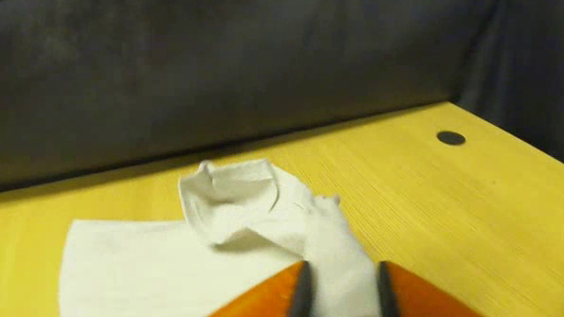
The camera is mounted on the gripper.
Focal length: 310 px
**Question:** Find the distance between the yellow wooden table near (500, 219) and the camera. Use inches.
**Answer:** around 11.0 in

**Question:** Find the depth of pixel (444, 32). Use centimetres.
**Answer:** around 40.4 cm

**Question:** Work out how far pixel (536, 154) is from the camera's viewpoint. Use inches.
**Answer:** around 14.7 in

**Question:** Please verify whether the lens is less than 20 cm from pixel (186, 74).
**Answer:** no

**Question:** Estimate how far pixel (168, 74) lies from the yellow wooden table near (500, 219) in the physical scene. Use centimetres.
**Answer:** around 44.3 cm

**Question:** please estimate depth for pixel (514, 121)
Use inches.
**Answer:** around 19.5 in

